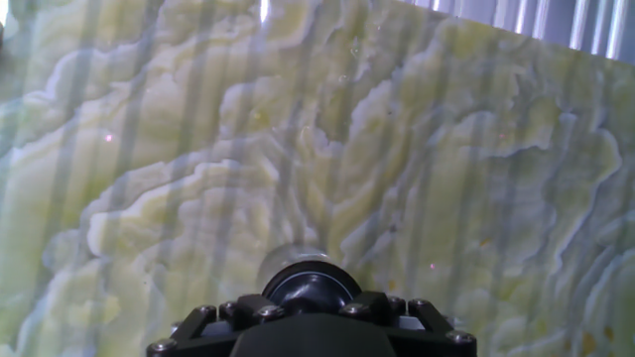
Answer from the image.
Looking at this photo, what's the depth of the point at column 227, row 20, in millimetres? 351 millimetres
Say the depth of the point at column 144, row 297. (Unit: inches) 13.5 inches
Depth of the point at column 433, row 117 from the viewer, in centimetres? 38.5 centimetres
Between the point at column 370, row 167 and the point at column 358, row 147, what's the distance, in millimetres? 20 millimetres
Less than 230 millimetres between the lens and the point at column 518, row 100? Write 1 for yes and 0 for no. 0
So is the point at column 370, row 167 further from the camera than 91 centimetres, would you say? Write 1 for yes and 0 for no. 0
